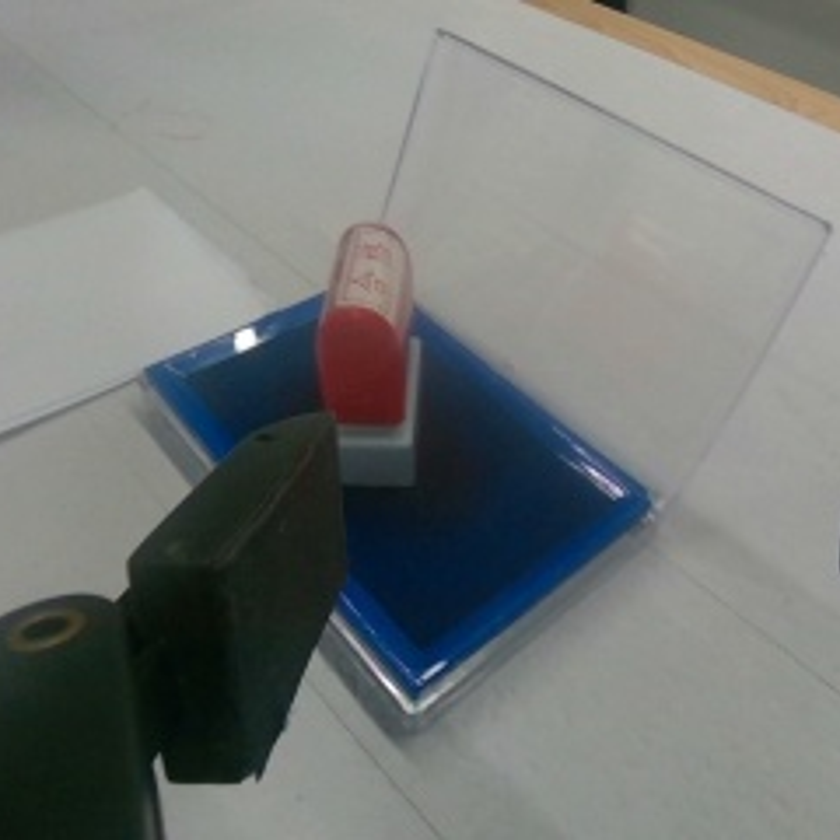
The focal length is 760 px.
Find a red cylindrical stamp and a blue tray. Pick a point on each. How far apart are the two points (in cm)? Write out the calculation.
Red cylindrical stamp: at (372, 295), depth ≈ 17.4 cm
Blue tray: at (470, 544), depth ≈ 19.3 cm
Gap in the image plane ≈ 6.3 cm
Depth gap = 19.3 − 17.4 = 1.9 cm
Distance = √(gap in the image plane² + depth gap²) = √(6.3² + 1.9²) = 6.6 cm
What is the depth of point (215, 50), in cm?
43.1
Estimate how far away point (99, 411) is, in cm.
23.3
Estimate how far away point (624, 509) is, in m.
0.204
